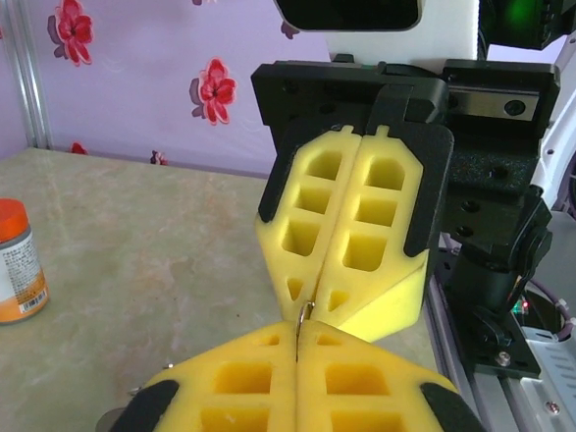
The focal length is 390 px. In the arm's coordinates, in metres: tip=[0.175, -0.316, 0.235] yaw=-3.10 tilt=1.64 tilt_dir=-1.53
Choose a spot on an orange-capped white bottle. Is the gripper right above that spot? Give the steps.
Orange-capped white bottle: pixel (8, 261)
Where the gripper would land: (296, 317)
Error right in the image ≈ -0.244 m
Error up in the image ≈ 0.199 m
Image right, in the arm's axes = (cos(yaw), sin(yaw)) = (cos(-3.10), sin(-3.10)) = (-0.999, -0.042)
Image up, in the arm's axes = (-sin(yaw), cos(yaw)) = (0.042, -0.999)
Move = error right × image right + error up × image up = -0.244 × (-0.999, -0.042) + 0.199 × (0.042, -0.999) = (0.252, -0.189) m
New position = tip + move = (0.175, -0.316) + (0.252, -0.189) = (0.427, -0.505) m
Length of the move = √(0.252² + (-0.189)²) = 0.315 m
Lined up (within 0.02 m)? 0.315 ≥ 0.02, so no
